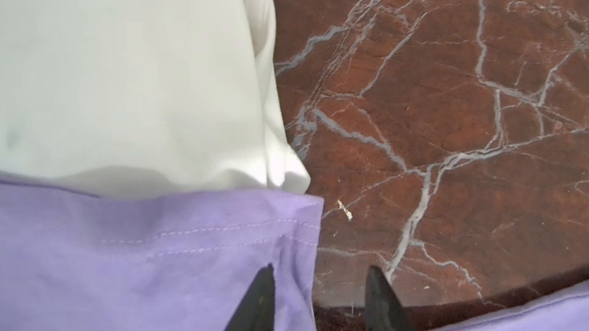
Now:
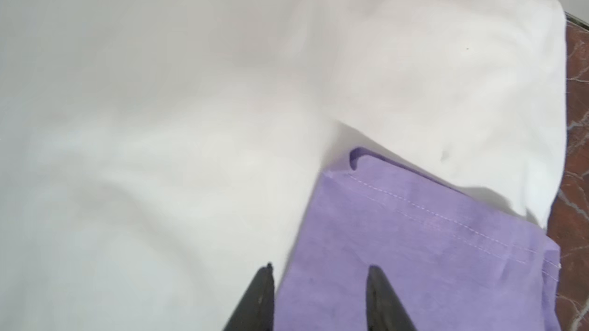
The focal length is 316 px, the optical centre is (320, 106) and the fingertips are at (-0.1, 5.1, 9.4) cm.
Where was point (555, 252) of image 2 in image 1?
[314, 207]
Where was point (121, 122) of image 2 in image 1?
out of view
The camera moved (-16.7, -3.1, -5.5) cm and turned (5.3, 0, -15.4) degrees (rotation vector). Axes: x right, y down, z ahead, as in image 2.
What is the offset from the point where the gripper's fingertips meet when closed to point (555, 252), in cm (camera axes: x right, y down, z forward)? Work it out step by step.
Match in image 1: (314, 207)
Lens distortion: small
Corrected for the turn = (314, 207) rotated by (-5.3, 0, 15.4) degrees = (282, 234)
Shift in x = 282 − 555 = -273 px
Pixels from centre = 282 − 320 = -38 px
Depth = (focal length × move right − pixels from centre × move ahead) ÷ shift = (316 × (-16.7) − (-38) × (-5.5)) ÷ (-273) = (-5277.2 − 209) ÷ (-273) = -5486.2 ÷ (-273) = 20.1 cm
Right of the camera ≈ 15.0 cm
Down from the camera ≈ 8.8 cm
From the fingertips = (right, down, depth) − fingertips = (15.0, 8.8, 20.1) − (-0.1, 5.1, 9.4) = (15.1, 3.7, 10.7) cm
If I closed now, would that point be between the fingertips? no
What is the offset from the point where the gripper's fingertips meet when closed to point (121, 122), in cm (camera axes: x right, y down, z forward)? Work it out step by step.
Match in image 1: out of view, so can't triangulate
Depth by eye ≈ 13.6 cm
Right of the camera = (x − centre x) × depth ÷ focal length = (121 − 320) × 13.6 ÷ 316 = -8.6 cm
Down from the camera = (y − centre y) × depth ÷ focal length = (122 − 106) × 13.6 ÷ 316 = 0.7 cm
From the fingertips = (right, down, depth) − fingertips = (-8.6, 0.7, 13.6) − (-0.1, 5.1, 9.4) = (-8.5, -4.4, 4.2) cm
If I closed now, would that point be between the fingertips? no
